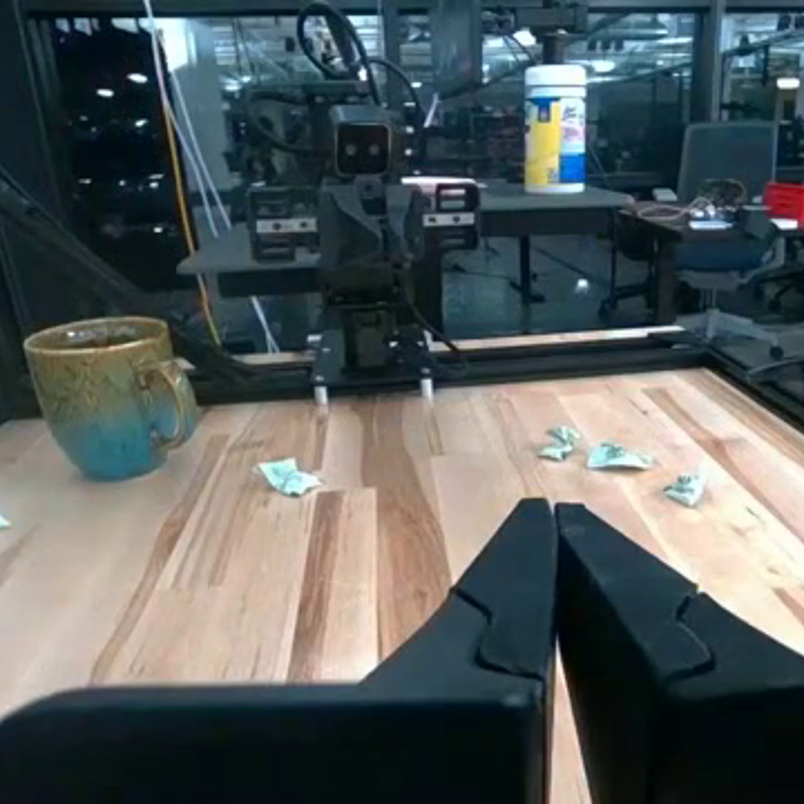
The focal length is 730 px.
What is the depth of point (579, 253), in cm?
382.5
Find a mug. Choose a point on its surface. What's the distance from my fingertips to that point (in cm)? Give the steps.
Where the fingertips would meet: pixel (564, 528), depth ≈ 10.9 cm
Mug: pixel (110, 380), depth ≈ 52.3 cm
Forward = object depth - fingertip depth = 52.3 - 10.9 = 41.4 cm
Right of the fingertips ≈ -28.9 cm
Down from the fingertips ≈ -3.6 cm
Distance = √(forward² + right² + down²) = √(41.4² + (-28.9)² + (-3.6)²) = 50.6 cm
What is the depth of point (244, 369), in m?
0.75
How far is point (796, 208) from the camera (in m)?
2.49
